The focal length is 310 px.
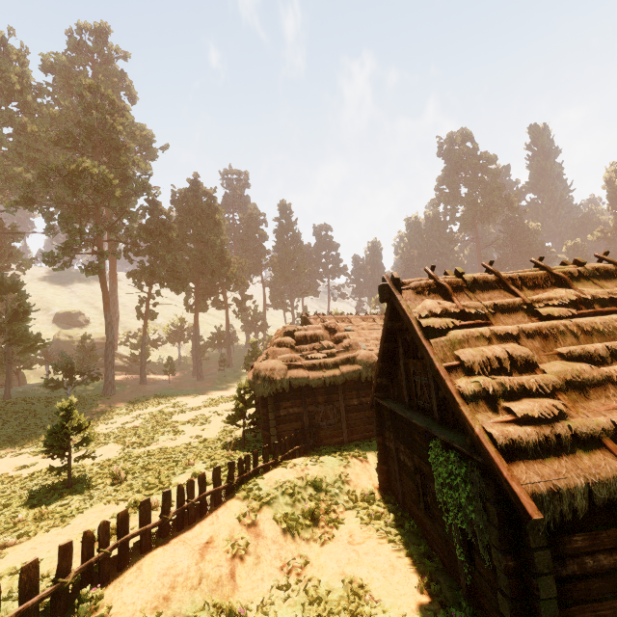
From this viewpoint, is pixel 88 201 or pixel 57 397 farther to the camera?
pixel 88 201

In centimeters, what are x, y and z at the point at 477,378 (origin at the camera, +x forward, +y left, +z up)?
(664, -364, -151)

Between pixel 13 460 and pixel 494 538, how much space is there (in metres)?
23.0

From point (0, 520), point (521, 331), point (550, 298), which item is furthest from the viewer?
point (0, 520)

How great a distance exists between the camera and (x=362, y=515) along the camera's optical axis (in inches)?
426

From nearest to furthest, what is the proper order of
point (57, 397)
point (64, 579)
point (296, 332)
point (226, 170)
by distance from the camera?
point (64, 579) → point (296, 332) → point (57, 397) → point (226, 170)

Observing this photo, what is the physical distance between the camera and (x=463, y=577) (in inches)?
274

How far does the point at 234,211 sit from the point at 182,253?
32679 millimetres

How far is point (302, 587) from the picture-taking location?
7832 millimetres

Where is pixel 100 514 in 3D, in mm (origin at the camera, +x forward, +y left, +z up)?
(10000, 6734, -6672)

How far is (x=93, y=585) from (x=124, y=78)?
72.3m

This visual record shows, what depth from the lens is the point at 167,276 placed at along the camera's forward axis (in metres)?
39.8

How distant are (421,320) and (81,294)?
94784mm

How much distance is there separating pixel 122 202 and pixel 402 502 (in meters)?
40.5

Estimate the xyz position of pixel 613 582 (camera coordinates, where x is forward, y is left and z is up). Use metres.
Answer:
(5.19, -5.13, -4.62)

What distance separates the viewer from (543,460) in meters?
5.32

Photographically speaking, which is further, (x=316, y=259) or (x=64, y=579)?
(x=316, y=259)

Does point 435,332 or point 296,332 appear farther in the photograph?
point 296,332

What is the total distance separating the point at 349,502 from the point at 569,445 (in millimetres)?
8310

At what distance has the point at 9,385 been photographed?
28125mm

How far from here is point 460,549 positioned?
6.95 meters

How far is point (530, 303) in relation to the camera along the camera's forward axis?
8484mm

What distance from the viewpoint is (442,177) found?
78.8 meters
